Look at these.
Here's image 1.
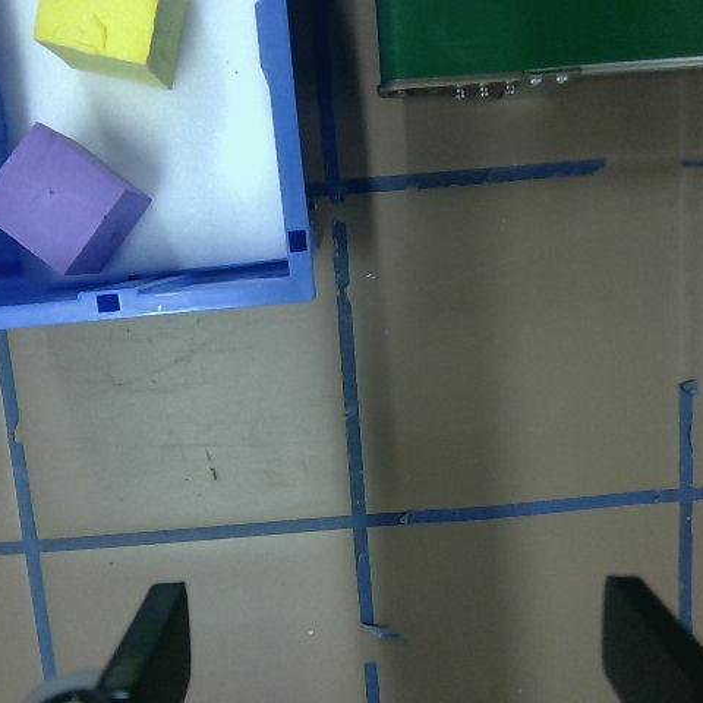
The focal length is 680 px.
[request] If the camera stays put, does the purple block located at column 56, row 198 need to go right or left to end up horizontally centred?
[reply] right
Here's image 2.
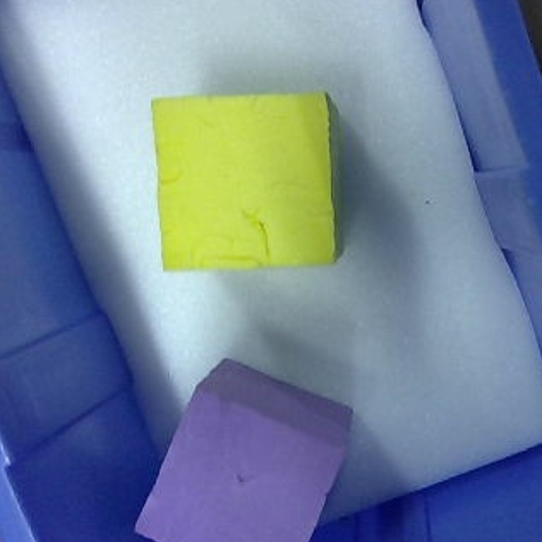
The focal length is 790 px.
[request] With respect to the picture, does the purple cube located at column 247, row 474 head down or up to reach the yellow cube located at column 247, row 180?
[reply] up
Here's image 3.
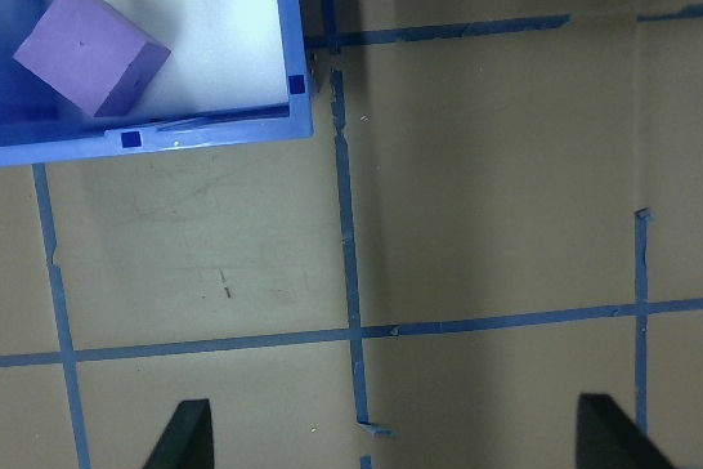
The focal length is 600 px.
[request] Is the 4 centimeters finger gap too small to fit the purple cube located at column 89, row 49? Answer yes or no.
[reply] yes
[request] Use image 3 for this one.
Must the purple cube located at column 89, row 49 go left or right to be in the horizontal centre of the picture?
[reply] right
